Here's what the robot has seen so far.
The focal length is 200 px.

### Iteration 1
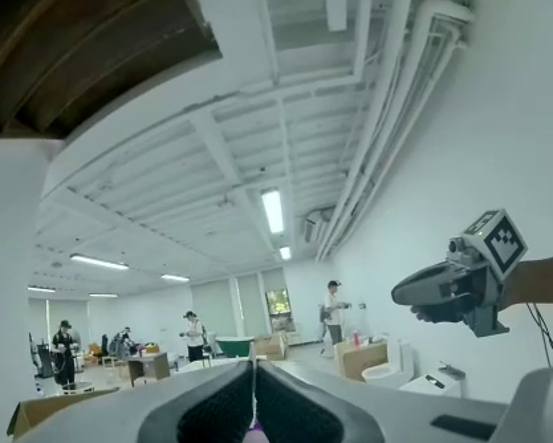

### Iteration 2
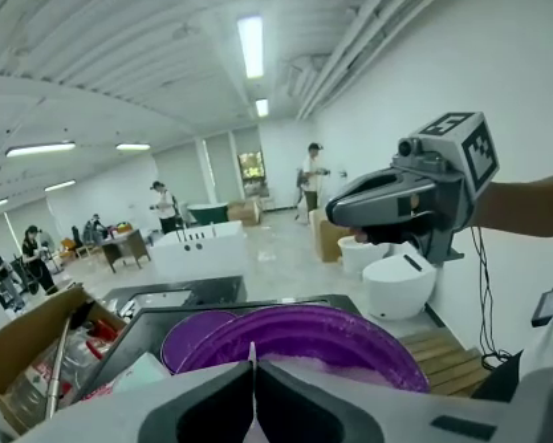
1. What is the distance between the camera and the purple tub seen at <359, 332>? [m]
0.15
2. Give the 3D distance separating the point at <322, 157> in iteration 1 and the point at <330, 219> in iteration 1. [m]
1.43
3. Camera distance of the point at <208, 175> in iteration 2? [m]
5.27
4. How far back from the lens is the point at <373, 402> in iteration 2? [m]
0.05
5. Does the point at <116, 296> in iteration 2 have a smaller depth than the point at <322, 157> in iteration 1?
yes
